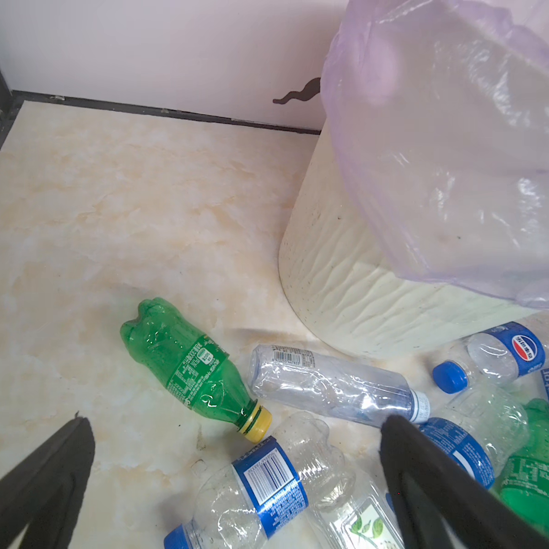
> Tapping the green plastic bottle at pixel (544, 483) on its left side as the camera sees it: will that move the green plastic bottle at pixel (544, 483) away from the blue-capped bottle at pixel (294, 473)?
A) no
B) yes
B
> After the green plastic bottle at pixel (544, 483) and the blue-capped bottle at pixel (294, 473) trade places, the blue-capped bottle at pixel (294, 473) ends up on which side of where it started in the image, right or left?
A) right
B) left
A
